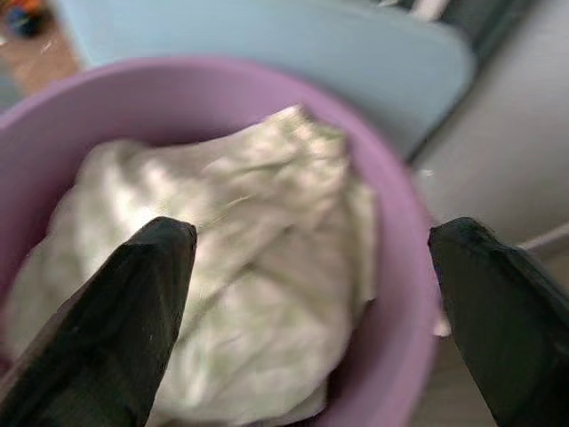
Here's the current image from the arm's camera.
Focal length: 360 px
- How far away from the viewer does the surface at (442, 283) sit?
- about 100 mm
- depth of the surface at (167, 178)
- about 239 mm
- How far from the camera would you say the surface at (416, 333) is?
- about 189 mm
- Depth to the surface at (363, 52), please.
- about 271 mm
- If you stretched a string from the surface at (167, 178) straight to the surface at (416, 333), how long would it be?
- about 178 mm
